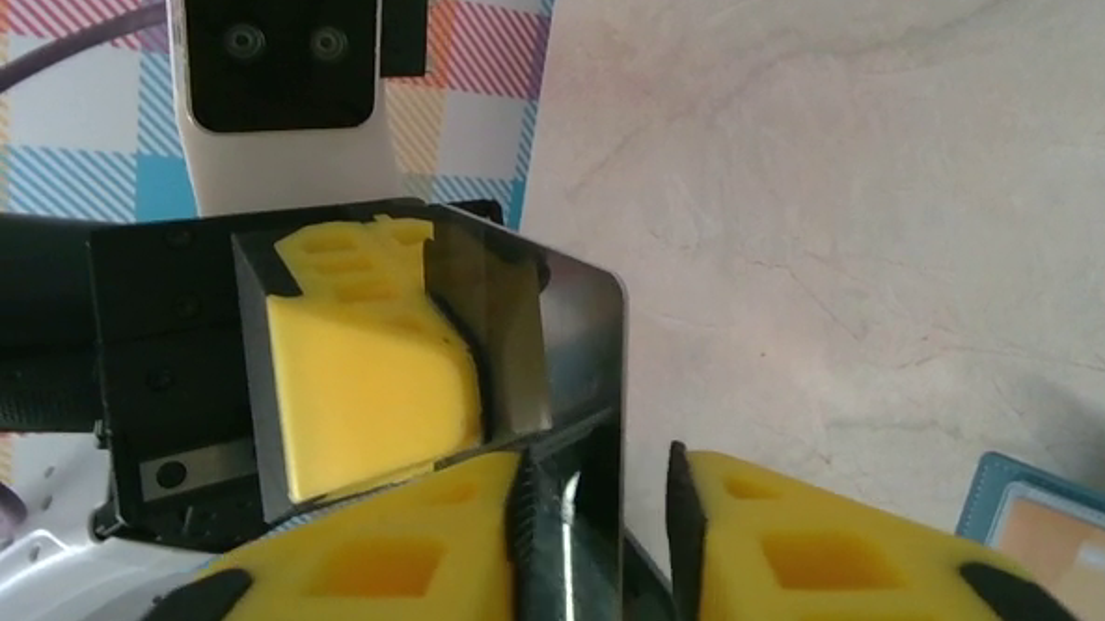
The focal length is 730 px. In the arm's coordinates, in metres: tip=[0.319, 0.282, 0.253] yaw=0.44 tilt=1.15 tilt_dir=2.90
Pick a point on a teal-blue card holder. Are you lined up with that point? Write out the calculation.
Teal-blue card holder: pixel (1077, 547)
Spot straight below the gripper: right of the image
Offset right in the image ~ -0.065 m
Offset up in the image ~ -0.057 m
Image right, in the arm's axes = (cos(yaw), sin(yaw)) = (cos(0.44), sin(0.44)) = (0.905, 0.426)
Image up, in the arm's axes = (-sin(yaw), cos(yaw)) = (-0.426, 0.905)
Move = offset right * image right + offset up * image up = -0.065 * (0.905, 0.426) + (-0.057) * (-0.426, 0.905) = (-0.035, -0.079) m
New position = tip + move = (0.319, 0.282) + (-0.035, -0.079) = (0.284, 0.203) m
Distance to move = sqrt((-0.035)**2 + (-0.079)**2) = 0.086 m
Lined up (within 0.02 m)? 0.086 >= 0.02, so no
